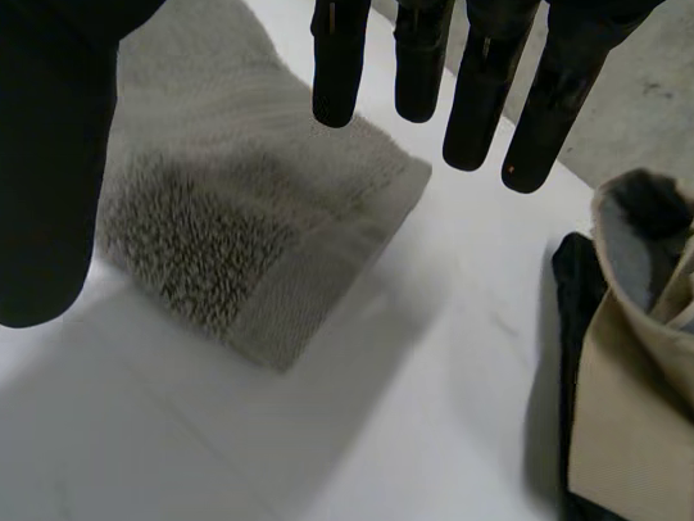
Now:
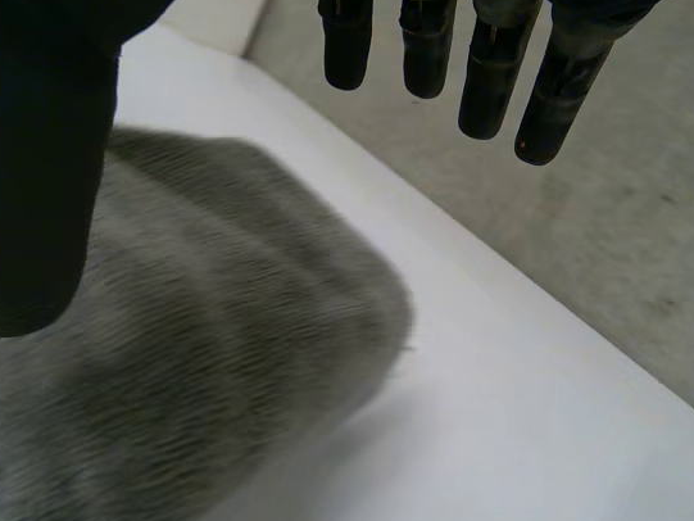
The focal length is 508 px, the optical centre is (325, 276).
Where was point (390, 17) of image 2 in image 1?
out of view
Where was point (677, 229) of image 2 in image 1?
out of view
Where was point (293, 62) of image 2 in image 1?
out of view
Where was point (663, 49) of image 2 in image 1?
out of view
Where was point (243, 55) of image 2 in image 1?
out of view
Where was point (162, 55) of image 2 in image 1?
out of view
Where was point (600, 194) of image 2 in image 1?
out of view
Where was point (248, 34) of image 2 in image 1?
out of view
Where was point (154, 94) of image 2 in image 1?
out of view
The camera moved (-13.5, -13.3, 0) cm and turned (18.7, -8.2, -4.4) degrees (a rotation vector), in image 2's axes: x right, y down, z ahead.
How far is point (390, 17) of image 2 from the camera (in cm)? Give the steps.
In image 1: out of view, so can't triangulate
Estimated depth ≈ 75.3 cm
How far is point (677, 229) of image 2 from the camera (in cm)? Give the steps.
In image 1: out of view, so can't triangulate
Estimated depth ≈ 56.2 cm
